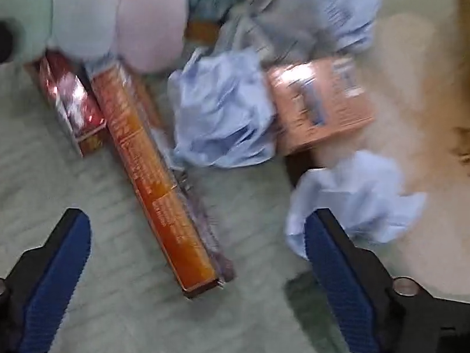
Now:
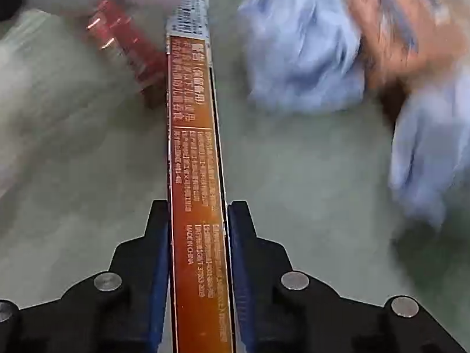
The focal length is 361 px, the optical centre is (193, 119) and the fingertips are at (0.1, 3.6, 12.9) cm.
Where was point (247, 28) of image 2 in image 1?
[176, 92]
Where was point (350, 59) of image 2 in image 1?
[262, 127]
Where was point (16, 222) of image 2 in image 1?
out of view
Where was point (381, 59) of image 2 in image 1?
[291, 128]
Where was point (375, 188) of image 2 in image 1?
[275, 238]
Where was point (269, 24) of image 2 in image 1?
[194, 94]
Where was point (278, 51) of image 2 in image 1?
[200, 117]
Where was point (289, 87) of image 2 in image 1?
[208, 146]
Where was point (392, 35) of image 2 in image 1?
[302, 109]
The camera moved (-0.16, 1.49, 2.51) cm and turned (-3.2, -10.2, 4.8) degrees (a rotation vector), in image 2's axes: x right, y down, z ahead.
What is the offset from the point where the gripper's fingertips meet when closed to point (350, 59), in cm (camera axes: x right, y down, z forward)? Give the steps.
Match in image 1: (262, 127)
Lens distortion: too large to triangulate
Estimated depth ≈ 12.9 cm
Right of the camera ≈ 6.1 cm
Down from the camera ≈ -2.3 cm
From the fingertips = (right, down, depth) - fingertips = (6.1, -2.3, 12.9) - (0.1, 3.6, 12.9) = (6.0, -5.9, 0.0) cm
Is that point where the fingertips would close? no
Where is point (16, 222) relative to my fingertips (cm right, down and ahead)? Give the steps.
Match in image 1: out of view, so can't triangulate
Estimated depth ≈ 15.4 cm
Right of the camera ≈ -8.6 cm
Down from the camera ≈ 5.0 cm
From the fingertips = (right, down, depth) - fingertips = (-8.6, 5.0, 15.4) - (0.1, 3.6, 12.9) = (-8.7, 1.4, 2.5) cm
Is that point where the fingertips would close? no
